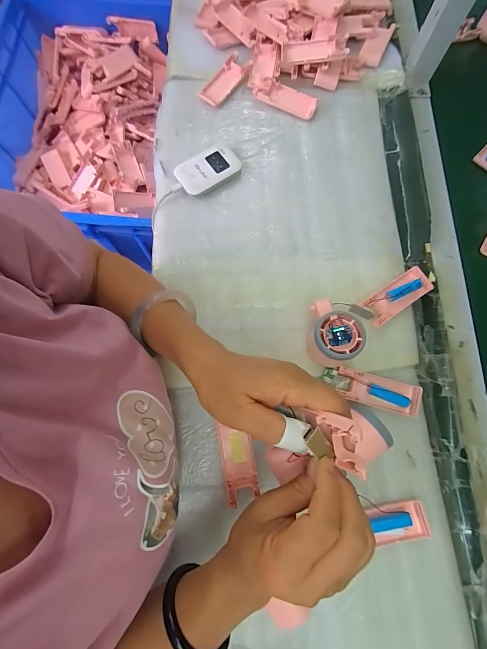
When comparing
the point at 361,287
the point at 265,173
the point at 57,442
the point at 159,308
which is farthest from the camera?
the point at 265,173

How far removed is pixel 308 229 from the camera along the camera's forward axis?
449 millimetres

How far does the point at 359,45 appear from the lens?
53.2 cm

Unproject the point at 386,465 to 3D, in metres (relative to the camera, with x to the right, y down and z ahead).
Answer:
(0.175, 0.172, 0.375)

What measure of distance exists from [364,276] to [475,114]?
1.203ft

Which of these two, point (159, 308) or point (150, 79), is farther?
point (150, 79)

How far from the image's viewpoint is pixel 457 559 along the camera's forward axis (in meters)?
0.352

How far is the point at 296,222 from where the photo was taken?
454mm

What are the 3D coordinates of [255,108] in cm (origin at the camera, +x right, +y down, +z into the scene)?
(1.9, -35.6, 50.7)

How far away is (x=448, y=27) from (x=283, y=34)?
0.245 metres

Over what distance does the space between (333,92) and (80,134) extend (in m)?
0.528

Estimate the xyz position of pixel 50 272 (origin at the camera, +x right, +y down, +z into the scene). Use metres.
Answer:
(-0.157, -0.042, 0.249)

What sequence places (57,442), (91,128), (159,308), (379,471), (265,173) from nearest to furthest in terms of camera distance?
(57,442) < (159,308) < (379,471) < (265,173) < (91,128)

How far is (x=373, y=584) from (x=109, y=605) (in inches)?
11.50

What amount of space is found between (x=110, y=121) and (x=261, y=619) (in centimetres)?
87.0

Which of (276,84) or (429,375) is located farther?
(276,84)

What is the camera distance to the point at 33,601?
6.79 inches

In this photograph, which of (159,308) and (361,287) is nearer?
(159,308)

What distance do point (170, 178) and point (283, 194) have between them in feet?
0.572

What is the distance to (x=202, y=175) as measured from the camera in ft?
1.504

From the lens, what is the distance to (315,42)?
19.38 inches

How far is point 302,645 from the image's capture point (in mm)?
326

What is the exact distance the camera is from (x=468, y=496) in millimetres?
364
